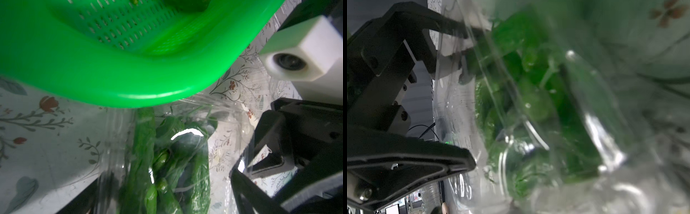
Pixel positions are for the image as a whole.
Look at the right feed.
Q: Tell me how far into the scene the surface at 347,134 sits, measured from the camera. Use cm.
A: The surface at 347,134 sits about 6.8 cm away.
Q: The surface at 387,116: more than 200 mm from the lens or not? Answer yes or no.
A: no
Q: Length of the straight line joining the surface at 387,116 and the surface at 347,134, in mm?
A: Approximately 57 mm.
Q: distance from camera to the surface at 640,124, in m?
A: Close to 0.101 m.
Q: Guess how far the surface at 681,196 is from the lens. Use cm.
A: It's roughly 9.3 cm from the lens.
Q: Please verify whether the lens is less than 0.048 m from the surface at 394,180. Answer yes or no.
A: no
